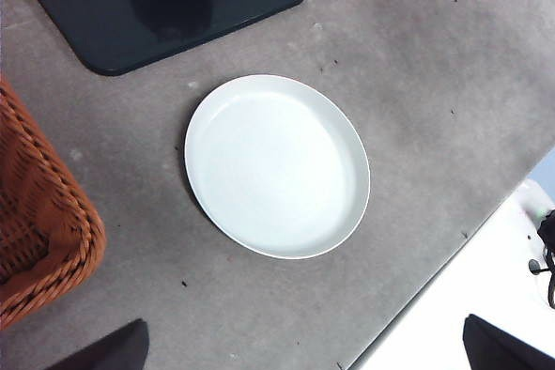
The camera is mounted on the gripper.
Cutting the print down the middle and keeping only the right piece, would you still have most of the brown wicker basket located at <53, 241>?
no
Suppose the brown wicker basket located at <53, 241> gets bumped rightward in the photo. Does that move it toward the centre?
yes
